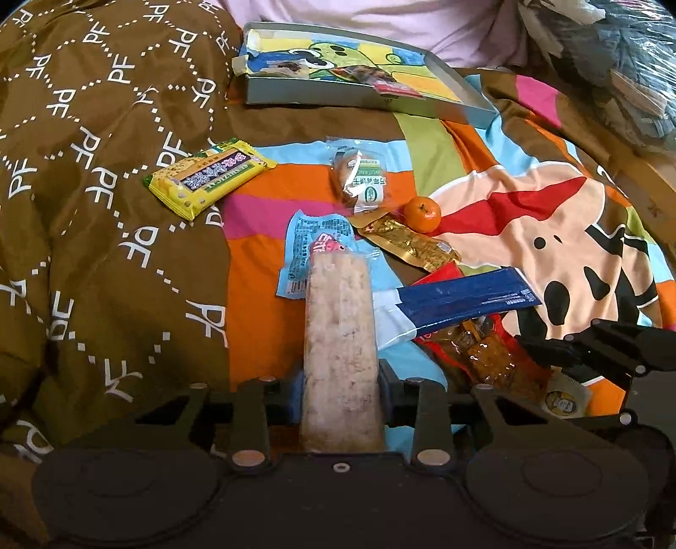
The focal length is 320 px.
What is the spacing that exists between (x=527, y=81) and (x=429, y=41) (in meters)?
0.212

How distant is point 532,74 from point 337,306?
0.749 meters

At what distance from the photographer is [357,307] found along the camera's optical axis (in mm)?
156

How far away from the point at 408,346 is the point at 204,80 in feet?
1.004

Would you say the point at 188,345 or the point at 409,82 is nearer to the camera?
the point at 188,345

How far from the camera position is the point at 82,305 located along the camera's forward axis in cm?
13.3

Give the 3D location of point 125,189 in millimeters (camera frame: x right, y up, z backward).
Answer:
(-160, 75, -185)

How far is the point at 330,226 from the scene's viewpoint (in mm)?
254

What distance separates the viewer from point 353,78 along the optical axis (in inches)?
13.33

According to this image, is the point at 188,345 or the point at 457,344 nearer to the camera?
the point at 188,345

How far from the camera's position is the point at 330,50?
412 millimetres

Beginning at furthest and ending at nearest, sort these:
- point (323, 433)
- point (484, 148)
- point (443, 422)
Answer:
1. point (484, 148)
2. point (323, 433)
3. point (443, 422)

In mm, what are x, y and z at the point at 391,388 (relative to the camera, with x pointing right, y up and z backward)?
(18, -36, -112)

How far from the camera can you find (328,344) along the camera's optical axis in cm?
14.0

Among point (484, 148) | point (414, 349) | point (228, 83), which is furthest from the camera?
point (484, 148)

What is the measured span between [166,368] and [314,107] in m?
0.313

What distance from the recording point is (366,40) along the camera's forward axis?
0.440 meters

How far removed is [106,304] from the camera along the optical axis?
0.457ft

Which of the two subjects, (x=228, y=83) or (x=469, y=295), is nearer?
(x=469, y=295)

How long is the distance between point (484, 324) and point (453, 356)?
3.5cm

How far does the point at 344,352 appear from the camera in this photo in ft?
0.450

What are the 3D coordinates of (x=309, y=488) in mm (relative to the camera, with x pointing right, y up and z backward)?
(-6, -38, -52)

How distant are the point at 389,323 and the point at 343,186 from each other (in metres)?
0.137
